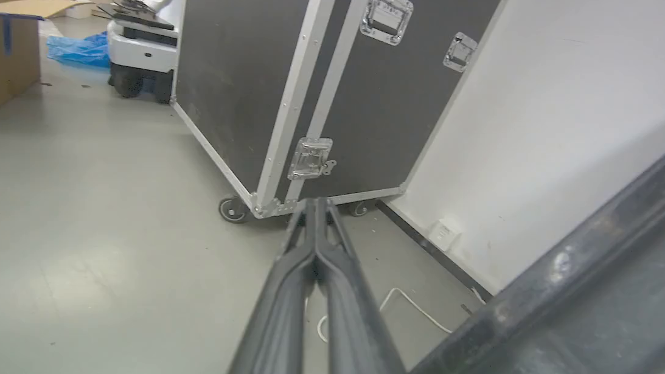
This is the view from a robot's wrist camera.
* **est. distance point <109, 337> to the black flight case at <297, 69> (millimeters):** 698
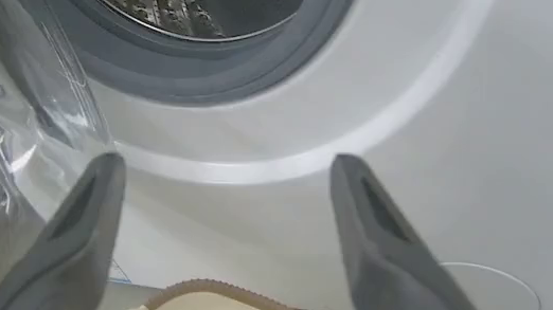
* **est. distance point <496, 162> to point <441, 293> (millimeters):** 323
